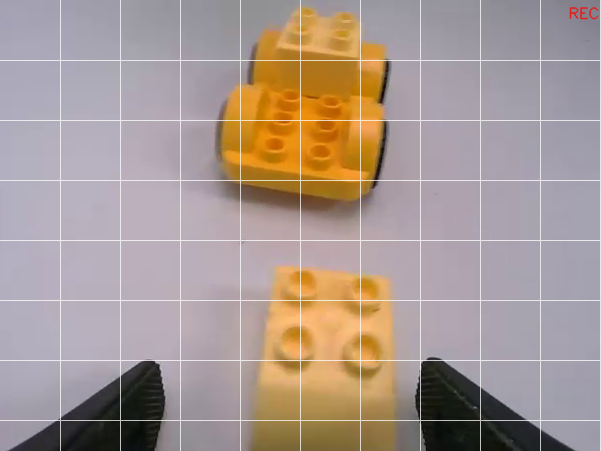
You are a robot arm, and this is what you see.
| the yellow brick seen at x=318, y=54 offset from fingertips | right by 10mm, up by 71mm and forward by 96mm |
